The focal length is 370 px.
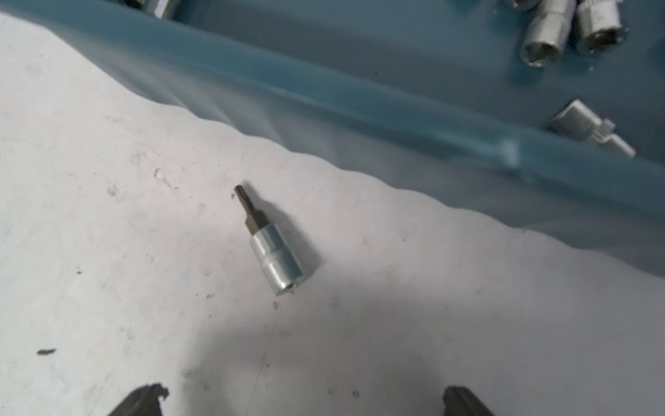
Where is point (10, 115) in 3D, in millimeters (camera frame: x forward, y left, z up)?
(128, 120, 32)

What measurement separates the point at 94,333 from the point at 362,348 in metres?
0.082

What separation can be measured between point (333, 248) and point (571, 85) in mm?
88

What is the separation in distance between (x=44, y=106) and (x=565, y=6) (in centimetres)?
17.9

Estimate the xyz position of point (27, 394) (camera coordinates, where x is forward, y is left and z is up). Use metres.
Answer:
(0.108, 0.093, -0.053)

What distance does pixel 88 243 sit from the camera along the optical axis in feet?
0.384

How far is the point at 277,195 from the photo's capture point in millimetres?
118

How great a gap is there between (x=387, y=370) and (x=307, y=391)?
0.076 ft

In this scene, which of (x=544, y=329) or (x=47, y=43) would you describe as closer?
(x=544, y=329)

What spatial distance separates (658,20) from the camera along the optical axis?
0.124 meters

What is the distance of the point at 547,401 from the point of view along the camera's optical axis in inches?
4.08

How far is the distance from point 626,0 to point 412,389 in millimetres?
132

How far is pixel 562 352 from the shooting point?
0.348ft

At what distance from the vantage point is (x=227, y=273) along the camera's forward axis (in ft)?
0.372

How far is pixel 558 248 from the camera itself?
11.2cm

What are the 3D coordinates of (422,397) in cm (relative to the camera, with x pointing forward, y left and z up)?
(10.5, -2.4, -4.8)

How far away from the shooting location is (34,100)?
12.9cm

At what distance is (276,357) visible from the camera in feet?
0.354

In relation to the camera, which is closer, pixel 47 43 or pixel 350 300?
pixel 350 300

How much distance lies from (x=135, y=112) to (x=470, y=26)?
0.119m
